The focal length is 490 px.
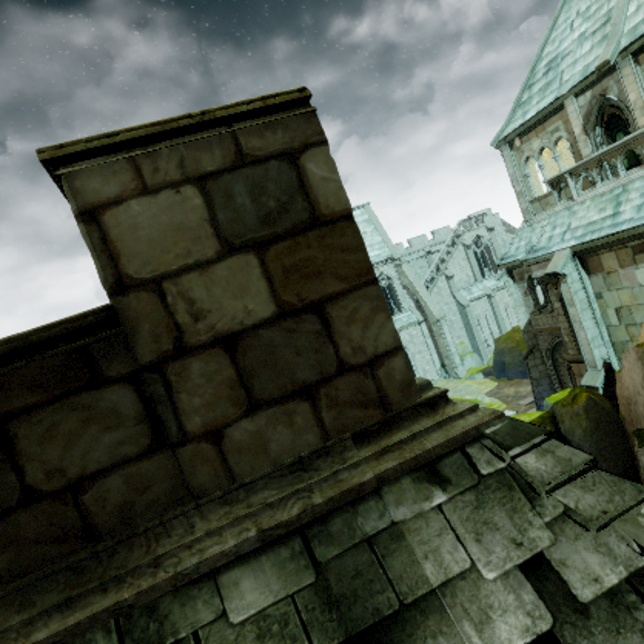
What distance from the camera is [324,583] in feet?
7.29

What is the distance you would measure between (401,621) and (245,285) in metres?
1.75

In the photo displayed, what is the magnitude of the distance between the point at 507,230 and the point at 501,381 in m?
24.8

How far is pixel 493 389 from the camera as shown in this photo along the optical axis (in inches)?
1421

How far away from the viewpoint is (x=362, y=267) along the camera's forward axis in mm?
2769

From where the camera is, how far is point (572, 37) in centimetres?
1983

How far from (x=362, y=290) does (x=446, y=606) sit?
1604 mm

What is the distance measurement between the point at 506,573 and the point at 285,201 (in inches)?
84.9

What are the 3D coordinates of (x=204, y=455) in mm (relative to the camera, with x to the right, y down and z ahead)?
(-591, 674, 2506)

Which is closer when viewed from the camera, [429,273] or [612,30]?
[612,30]

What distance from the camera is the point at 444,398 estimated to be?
2820 mm

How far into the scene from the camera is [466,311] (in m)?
48.6

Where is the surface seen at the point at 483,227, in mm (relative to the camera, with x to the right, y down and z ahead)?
(16948, -9927, 51158)

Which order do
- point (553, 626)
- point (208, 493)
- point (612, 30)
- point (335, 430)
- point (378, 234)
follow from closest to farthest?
point (553, 626) < point (208, 493) < point (335, 430) < point (612, 30) < point (378, 234)

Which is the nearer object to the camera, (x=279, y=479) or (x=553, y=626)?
(x=553, y=626)

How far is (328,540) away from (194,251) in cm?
157

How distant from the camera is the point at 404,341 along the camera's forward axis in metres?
47.0

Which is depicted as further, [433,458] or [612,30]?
[612,30]

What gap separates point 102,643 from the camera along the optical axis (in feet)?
6.90

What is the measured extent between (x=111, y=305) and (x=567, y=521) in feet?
8.18

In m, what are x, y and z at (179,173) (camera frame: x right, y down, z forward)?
(-0.72, -0.76, 2.58)

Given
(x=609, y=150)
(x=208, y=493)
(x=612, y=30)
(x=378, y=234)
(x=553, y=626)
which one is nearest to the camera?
(x=553, y=626)

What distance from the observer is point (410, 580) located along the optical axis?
2212 mm
